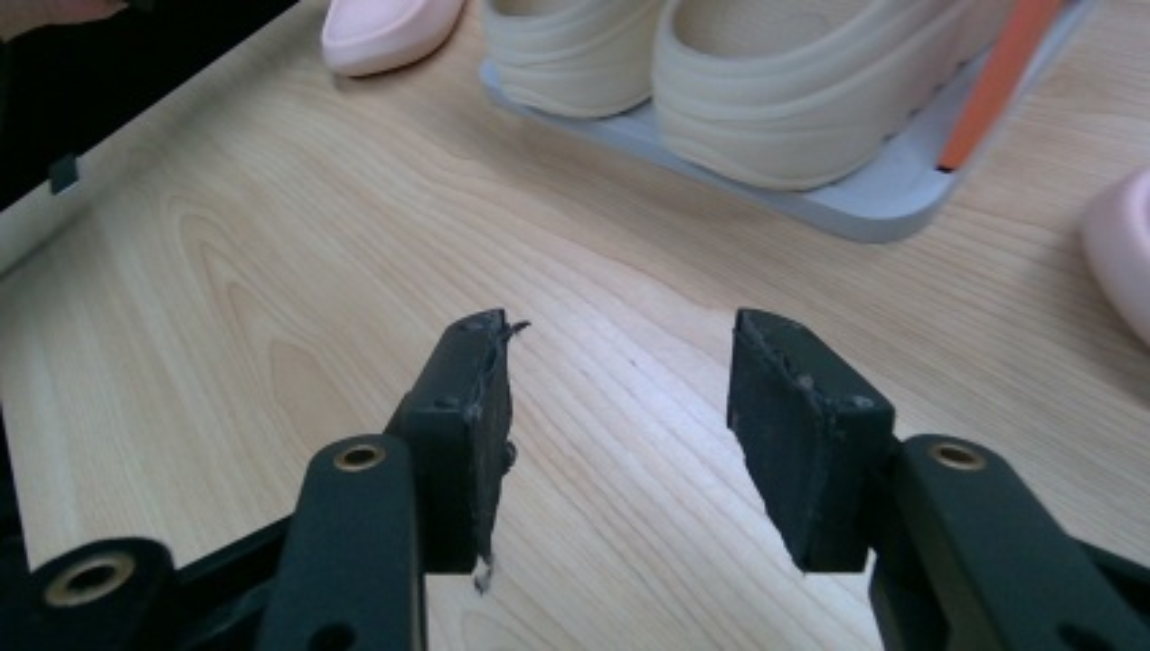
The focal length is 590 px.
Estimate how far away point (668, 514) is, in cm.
17.7
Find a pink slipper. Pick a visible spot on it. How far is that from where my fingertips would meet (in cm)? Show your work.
Where the fingertips would meet: at (620, 359), depth ≈ 11.2 cm
Pink slipper: at (381, 33), depth ≈ 35.7 cm
Ahead = object depth − fingertip depth = 35.7 − 11.2 = 24.5 cm
Right of the fingertips ≈ -12.6 cm
Down from the fingertips ≈ -18.4 cm
Straight-line distance = √(ahead² + right² + down²) = √(24.5² + (-12.6)² + (-18.4)²) = 33.1 cm
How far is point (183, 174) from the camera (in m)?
0.380
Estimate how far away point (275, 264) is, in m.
0.300
